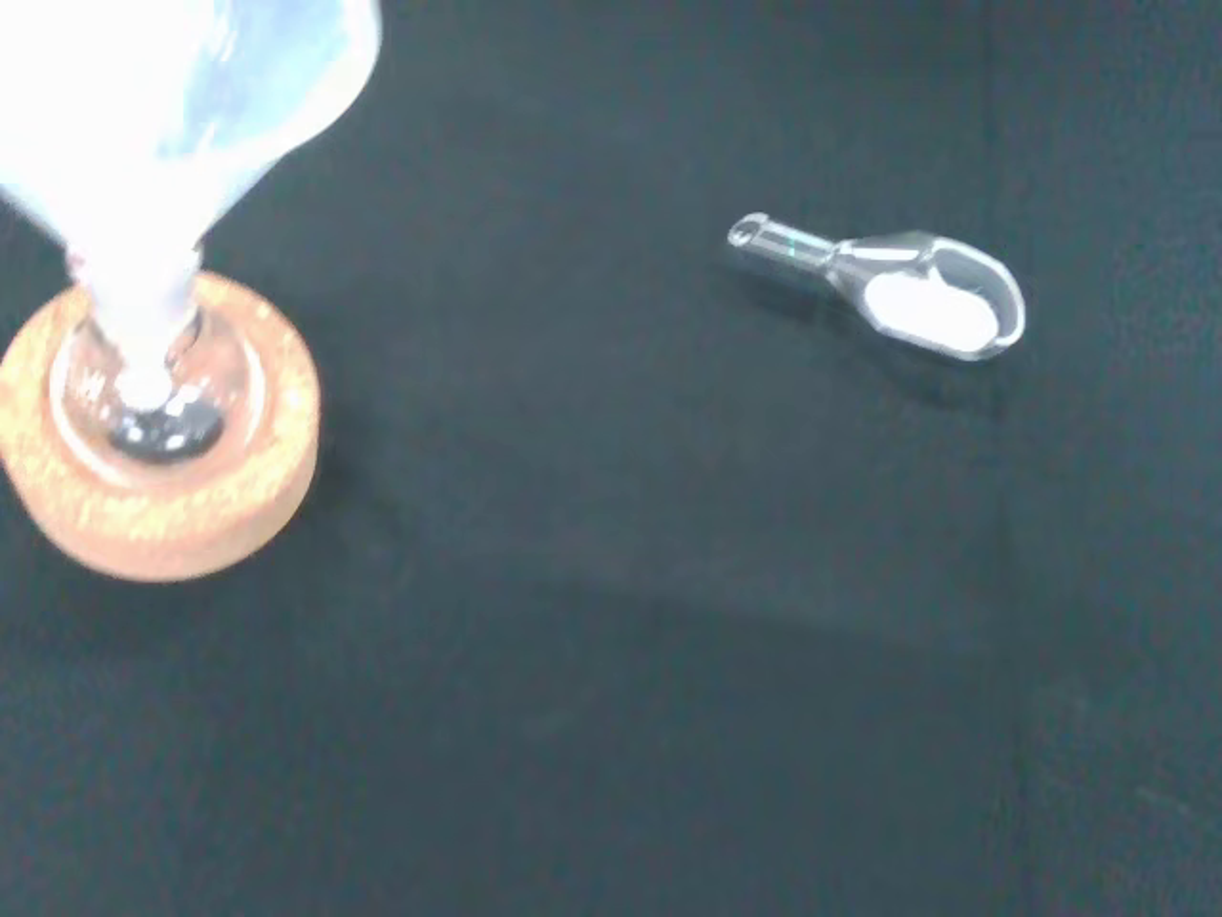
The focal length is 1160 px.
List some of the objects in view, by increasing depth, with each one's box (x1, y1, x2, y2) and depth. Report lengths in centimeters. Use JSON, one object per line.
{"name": "round-bottom glass flask", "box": [48, 250, 267, 489], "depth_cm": 28.3}
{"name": "white powder", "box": [115, 369, 174, 413], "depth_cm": 28.3}
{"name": "white powder", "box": [865, 271, 999, 352], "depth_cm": 41.2}
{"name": "glass weighing funnel", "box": [727, 214, 1025, 361], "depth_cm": 41.3}

